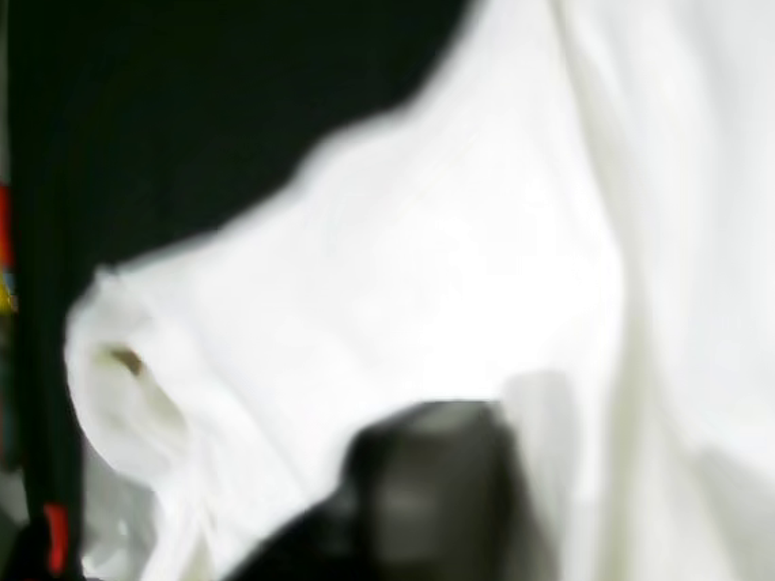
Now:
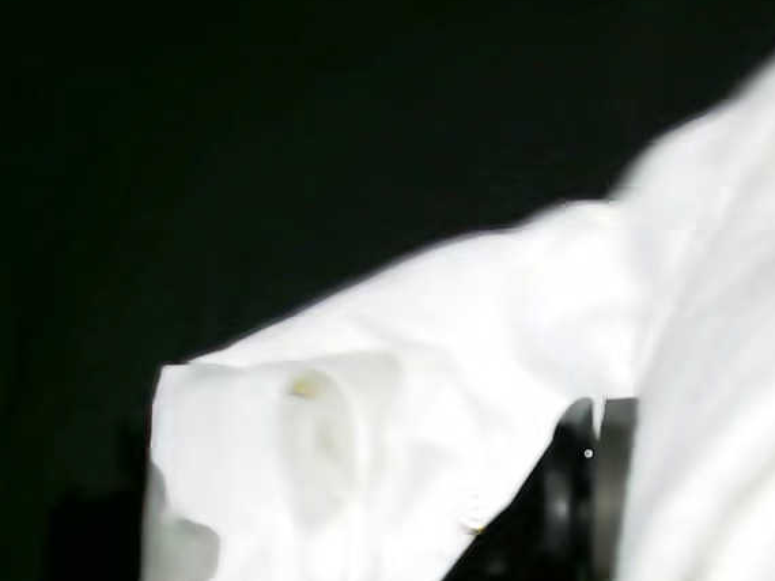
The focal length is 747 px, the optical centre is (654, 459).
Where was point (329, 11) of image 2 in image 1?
out of view
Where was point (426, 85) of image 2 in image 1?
out of view
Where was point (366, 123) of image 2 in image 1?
out of view
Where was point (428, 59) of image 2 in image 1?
out of view
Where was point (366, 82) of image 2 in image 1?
out of view
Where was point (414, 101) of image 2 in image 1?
out of view
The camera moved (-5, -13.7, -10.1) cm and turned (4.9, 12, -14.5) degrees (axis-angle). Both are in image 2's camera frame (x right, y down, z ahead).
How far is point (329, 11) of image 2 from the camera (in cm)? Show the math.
Same point in image 1: out of view, so can't triangulate
Depth ~ 29.8 cm
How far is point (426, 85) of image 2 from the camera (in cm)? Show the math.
Same point in image 1: out of view, so can't triangulate
Depth ~ 26.6 cm
